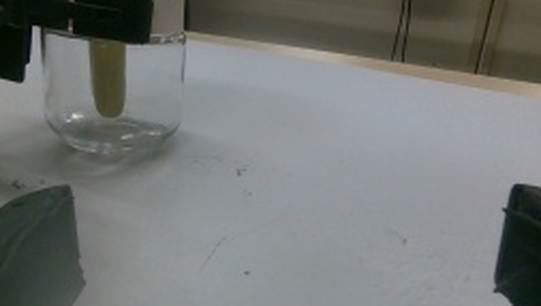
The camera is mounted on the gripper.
Q: Give me the depth of the jug seen at [110, 75].
a: 18.3 cm b: 25.8 cm c: 12.9 cm
A: b
Q: For this photo, is the point at [75, 86] or the point at [366, 80] closer to the camera?
a: the point at [75, 86] b: the point at [366, 80]
A: a
Q: How far is the point at [95, 182] from me, looking through this camera?
a: 26.6 cm b: 49.6 cm
A: a
